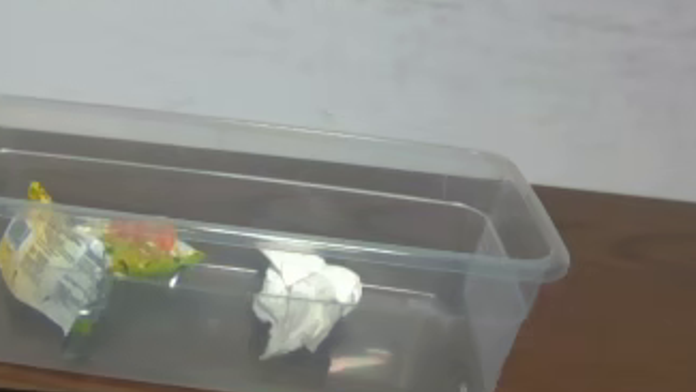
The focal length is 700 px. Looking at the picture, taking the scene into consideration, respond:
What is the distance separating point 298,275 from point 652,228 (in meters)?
0.404

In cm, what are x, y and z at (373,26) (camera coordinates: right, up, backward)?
(1.8, 13.4, -58.0)

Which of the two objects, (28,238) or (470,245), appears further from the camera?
(470,245)

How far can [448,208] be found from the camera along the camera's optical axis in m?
0.421

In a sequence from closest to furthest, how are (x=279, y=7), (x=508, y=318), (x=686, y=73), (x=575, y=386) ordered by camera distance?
(x=508, y=318) → (x=575, y=386) → (x=279, y=7) → (x=686, y=73)

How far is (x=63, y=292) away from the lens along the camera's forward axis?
30.3 centimetres

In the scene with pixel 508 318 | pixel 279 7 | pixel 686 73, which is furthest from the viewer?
pixel 686 73

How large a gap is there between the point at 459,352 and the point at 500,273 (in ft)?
0.157

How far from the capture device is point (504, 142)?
2.068 feet

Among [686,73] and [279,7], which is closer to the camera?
[279,7]

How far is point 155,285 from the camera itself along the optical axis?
0.989 feet

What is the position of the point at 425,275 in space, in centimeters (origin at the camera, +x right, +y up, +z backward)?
(3.1, -3.4, -30.1)

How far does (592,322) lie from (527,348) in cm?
6.0

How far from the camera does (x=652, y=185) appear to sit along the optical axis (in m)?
0.656

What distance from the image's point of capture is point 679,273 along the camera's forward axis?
53.8cm

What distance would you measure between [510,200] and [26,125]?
0.924 feet

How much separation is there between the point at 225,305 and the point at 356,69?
13.02 inches

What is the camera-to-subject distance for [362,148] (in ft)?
1.358

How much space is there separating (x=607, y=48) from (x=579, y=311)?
23.8cm

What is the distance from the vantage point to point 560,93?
615 mm

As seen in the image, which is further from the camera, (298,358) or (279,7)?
(279,7)

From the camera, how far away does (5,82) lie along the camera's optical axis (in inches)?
22.75

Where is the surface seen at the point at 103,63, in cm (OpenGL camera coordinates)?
(-20.7, 11.2, -57.7)
